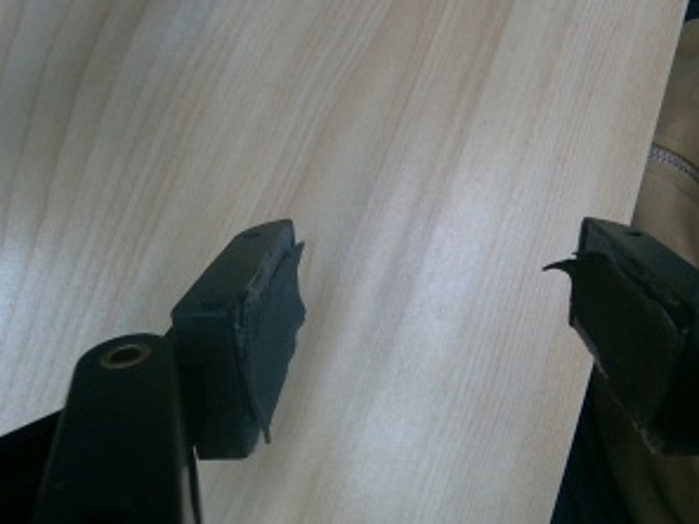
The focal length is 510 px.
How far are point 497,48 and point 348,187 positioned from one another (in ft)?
0.29

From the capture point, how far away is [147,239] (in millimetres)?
179

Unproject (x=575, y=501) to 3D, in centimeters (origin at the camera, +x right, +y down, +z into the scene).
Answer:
(11.5, 12.3, 25.0)

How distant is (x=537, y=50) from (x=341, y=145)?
9.8 cm

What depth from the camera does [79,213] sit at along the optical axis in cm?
17.6

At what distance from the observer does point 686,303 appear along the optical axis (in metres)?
0.07

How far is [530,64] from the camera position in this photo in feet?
0.69

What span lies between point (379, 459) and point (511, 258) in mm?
91

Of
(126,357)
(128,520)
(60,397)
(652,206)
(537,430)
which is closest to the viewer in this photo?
(128,520)

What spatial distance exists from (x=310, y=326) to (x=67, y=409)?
12.0 cm

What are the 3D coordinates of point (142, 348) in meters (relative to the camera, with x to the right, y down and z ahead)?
(-0.029, 0.012, 0.076)

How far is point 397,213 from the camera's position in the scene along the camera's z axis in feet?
0.64

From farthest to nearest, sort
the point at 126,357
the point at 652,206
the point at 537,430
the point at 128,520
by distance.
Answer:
the point at 652,206
the point at 537,430
the point at 126,357
the point at 128,520

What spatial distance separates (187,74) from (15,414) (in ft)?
0.40

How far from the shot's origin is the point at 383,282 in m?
0.19

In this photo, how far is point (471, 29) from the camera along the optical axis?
0.685 ft

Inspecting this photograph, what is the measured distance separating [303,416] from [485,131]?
0.13m

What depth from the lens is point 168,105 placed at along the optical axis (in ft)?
0.61

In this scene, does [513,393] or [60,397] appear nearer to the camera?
[60,397]

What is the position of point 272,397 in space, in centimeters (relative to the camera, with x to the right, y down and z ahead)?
(-1.3, 2.4, 9.2)

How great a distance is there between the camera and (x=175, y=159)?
18.3cm

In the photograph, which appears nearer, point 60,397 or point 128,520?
point 128,520

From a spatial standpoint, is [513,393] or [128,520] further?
[513,393]
